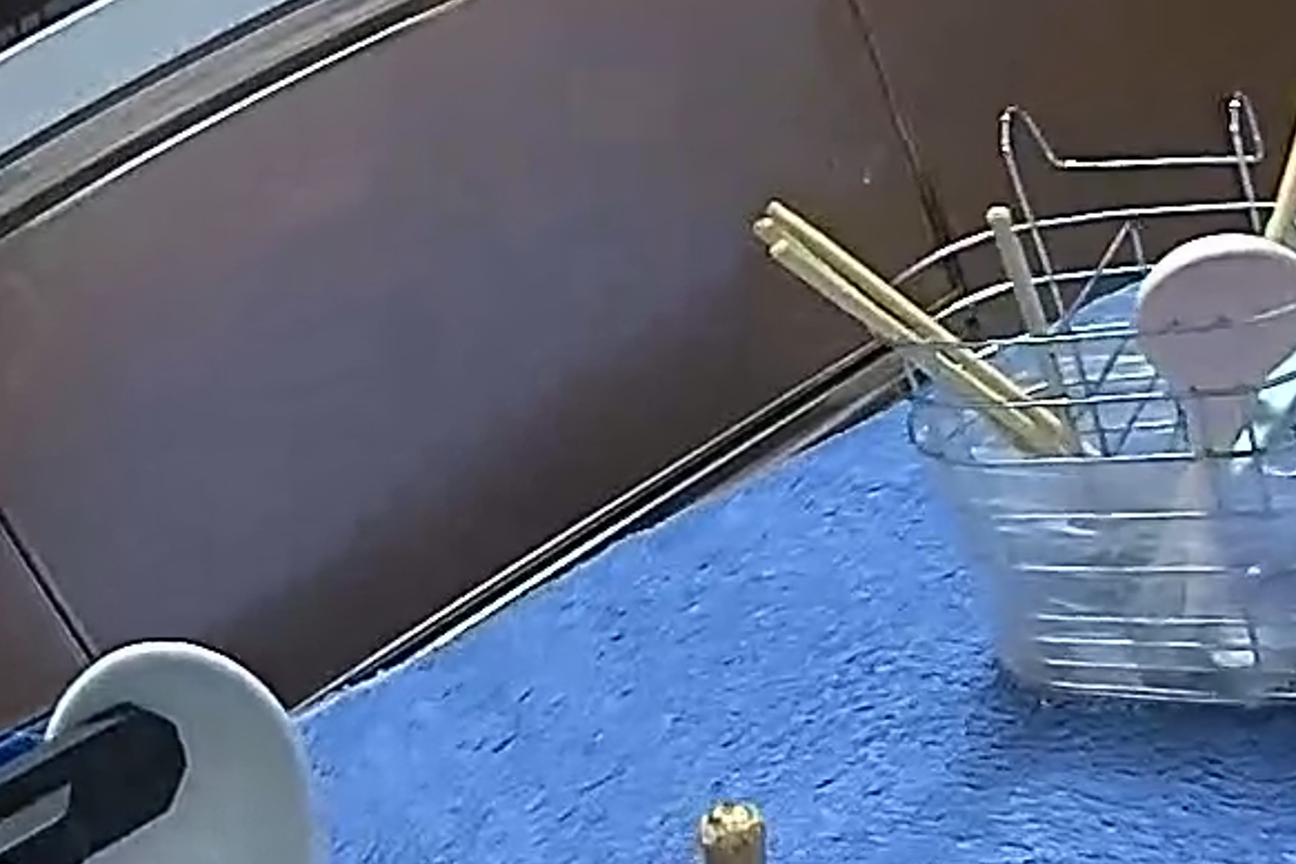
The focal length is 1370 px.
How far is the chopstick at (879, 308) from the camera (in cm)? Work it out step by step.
True size: about 11.0 cm
Endpoints: (758, 216), (1072, 453)
Apparent size = sqrt((1072 - 758)^2 + (453 - 216)^2) = 393 px
Depth = focal length * true size / apparent size = 1370 * 11.0 / 393 = 38.3 cm
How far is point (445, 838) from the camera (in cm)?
50.4
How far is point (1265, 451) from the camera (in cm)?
34.8
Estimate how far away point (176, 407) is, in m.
0.645
